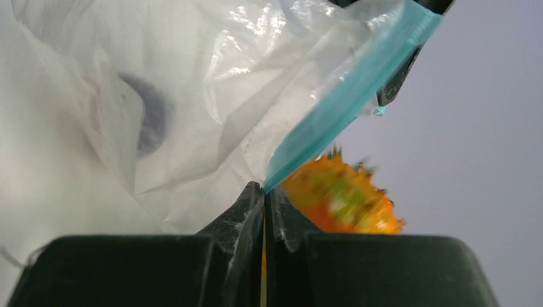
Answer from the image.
[request] depth of the point at x=457, y=102
[A] 63.5cm
[B] 127.2cm
[reply] A
[request] Find which of the point at x=474, y=203 and the point at x=100, y=207 lies farther from the camera.
[A] the point at x=100, y=207
[B] the point at x=474, y=203
[reply] B
[request] The point at x=431, y=171 is it farther from camera than the point at x=138, y=172?
[A] No
[B] Yes
[reply] B
[request] What is the distance between the camera and the point at x=513, y=22?
[A] 106.6cm
[B] 60.8cm
[reply] B
